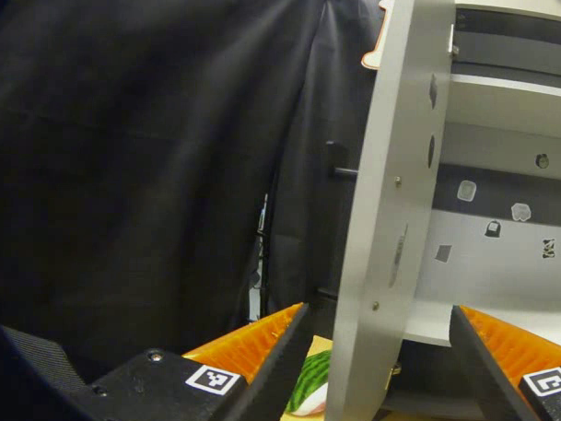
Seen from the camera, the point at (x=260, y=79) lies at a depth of 687 millimeters.
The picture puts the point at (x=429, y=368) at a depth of 489 millimeters.
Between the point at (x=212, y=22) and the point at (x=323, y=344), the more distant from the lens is the point at (x=323, y=344).
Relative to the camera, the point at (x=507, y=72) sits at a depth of 471 millimeters.
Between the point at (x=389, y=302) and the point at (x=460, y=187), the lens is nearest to the point at (x=389, y=302).
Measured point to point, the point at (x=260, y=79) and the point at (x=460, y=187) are 576 millimeters apart.
